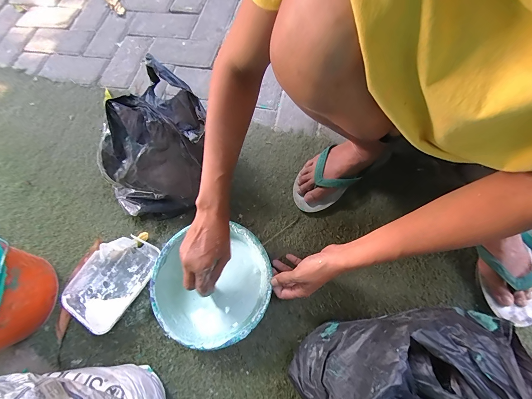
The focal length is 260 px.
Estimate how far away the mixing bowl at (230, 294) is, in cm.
45.5
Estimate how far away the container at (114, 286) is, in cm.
48.0
